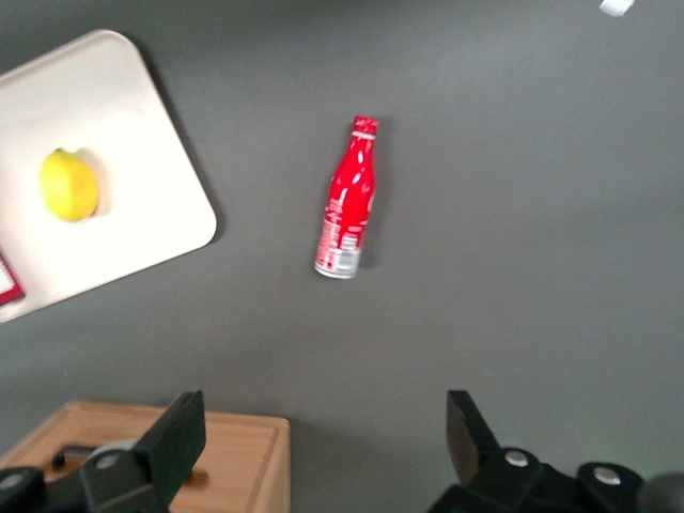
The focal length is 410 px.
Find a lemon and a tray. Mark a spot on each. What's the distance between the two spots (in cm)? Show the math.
Lemon: at (70, 189), depth ≈ 46.7 cm
Tray: at (87, 98), depth ≈ 48.1 cm
Gap in the image plane ≈ 11.0 cm
Depth gap = 48.1 − 46.7 = 1.4 cm
Distance = √(gap in the image plane² + depth gap²) = √(11.0² + 1.4²) = 11.1 cm
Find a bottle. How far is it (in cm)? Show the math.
Pixel: (353, 184)
Edge pixels: (334, 277), (367, 116)
Size in pixels = √((367 − 334)² + (277 − 116)²) = 164 px
Real size ≈ 18.8 cm
Distance from the camera = focal length × real size ÷ size in pixels = 410 × 18.8 ÷ 164 = 47.0 cm
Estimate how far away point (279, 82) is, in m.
0.472
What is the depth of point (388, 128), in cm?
48.4
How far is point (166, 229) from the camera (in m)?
0.523
